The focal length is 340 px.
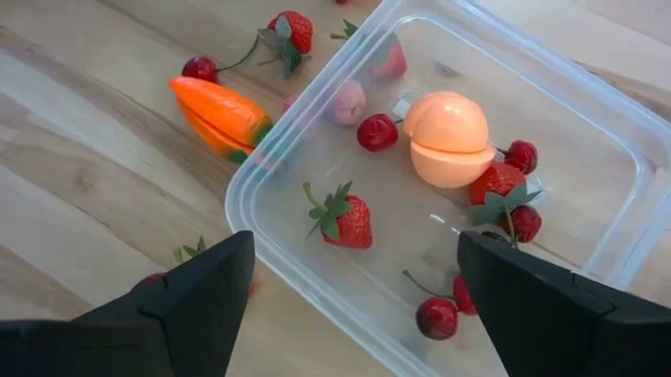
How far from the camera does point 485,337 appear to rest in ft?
0.726

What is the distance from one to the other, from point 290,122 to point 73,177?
0.595ft

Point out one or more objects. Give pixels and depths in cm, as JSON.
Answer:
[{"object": "tupperware", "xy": [588, 136], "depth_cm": 24.9}]

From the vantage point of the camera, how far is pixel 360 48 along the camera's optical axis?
7.52 inches

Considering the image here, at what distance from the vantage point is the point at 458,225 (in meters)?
0.230

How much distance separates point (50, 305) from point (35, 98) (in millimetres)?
156

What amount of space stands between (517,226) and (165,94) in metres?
0.265

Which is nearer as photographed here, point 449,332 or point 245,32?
point 449,332

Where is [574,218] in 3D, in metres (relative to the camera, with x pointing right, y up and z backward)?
(0.170, -0.020, -0.238)

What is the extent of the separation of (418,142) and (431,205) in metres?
0.052

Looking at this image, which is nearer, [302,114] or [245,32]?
[302,114]

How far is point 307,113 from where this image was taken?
0.599ft

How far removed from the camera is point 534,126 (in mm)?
250

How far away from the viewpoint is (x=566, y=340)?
0.067m

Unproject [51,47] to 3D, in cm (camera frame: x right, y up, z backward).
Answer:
(-22.3, 11.3, -26.7)

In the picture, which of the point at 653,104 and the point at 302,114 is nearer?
the point at 302,114

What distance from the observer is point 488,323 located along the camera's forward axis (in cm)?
9.2

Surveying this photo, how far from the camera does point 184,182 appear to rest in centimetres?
24.1
